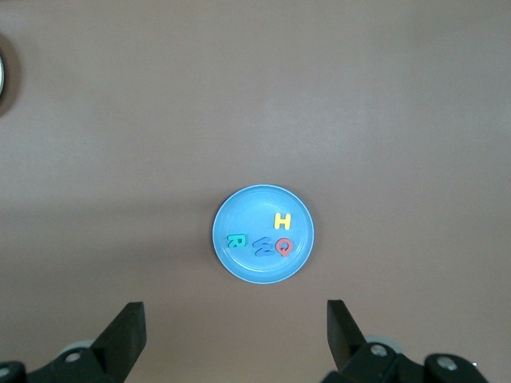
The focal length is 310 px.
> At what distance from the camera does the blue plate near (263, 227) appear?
61.9cm
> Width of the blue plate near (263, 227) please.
19.7cm
